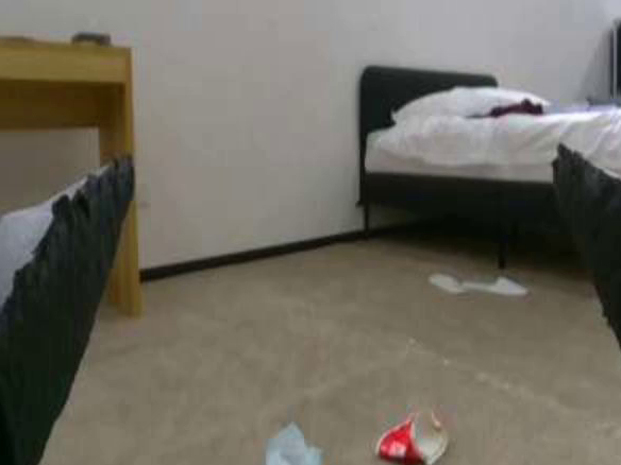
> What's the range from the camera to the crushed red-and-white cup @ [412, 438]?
3.6 feet.
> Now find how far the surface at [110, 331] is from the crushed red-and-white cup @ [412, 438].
4.0 feet.
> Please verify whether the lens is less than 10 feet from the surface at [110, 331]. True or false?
True.
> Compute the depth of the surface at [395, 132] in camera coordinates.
10.0 feet.
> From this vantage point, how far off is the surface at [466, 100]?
10.1 feet.
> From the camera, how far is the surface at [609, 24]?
16.7 feet.
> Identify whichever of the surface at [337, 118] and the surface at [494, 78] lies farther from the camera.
The surface at [494, 78].
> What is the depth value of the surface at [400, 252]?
9.6 feet.
